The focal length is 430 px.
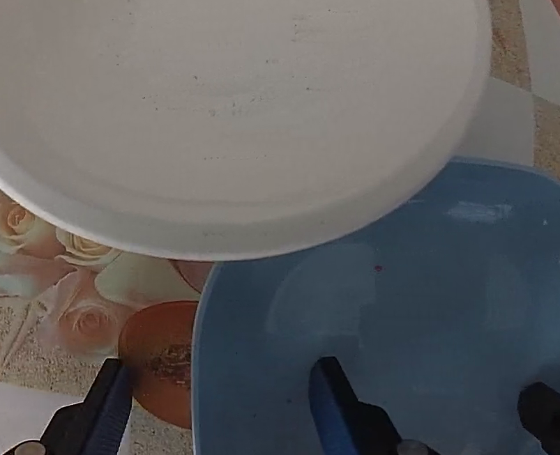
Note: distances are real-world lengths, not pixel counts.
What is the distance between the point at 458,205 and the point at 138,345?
0.085m

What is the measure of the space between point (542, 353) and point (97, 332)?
0.405ft

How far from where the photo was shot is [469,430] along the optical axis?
10.5 centimetres

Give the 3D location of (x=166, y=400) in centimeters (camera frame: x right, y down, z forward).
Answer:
(-2.6, 4.1, 9.2)

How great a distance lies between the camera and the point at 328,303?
0.324 ft

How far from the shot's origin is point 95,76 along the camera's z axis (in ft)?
0.293

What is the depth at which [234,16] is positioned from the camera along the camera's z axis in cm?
9.6

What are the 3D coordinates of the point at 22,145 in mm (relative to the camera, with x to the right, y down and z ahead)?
(-57, -20, 83)

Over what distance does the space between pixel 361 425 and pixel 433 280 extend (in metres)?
0.042

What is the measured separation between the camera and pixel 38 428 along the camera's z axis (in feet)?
0.280

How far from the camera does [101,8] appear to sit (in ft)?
0.295

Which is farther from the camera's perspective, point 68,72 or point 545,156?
point 545,156

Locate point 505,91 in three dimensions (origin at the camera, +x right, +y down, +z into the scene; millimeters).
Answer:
(67, -40, 110)

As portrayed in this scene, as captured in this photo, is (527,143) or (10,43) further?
(527,143)

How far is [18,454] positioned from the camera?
0.188 feet

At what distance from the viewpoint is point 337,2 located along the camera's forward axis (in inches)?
3.97

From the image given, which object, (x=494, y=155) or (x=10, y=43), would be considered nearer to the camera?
(x=10, y=43)

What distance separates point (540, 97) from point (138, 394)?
14.2 centimetres

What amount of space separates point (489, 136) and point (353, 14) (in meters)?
0.049

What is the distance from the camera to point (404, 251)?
101 mm
